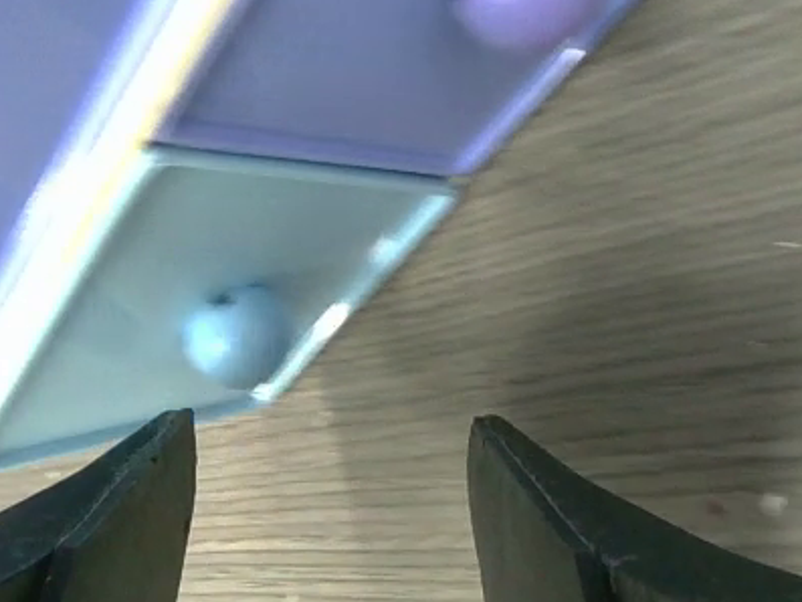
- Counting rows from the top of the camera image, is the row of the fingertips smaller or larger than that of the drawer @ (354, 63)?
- larger
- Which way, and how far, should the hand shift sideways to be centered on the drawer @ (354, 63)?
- 0.004 meters to the right
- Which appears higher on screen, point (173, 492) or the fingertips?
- the fingertips
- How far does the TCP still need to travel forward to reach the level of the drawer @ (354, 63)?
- approximately 0.018 meters
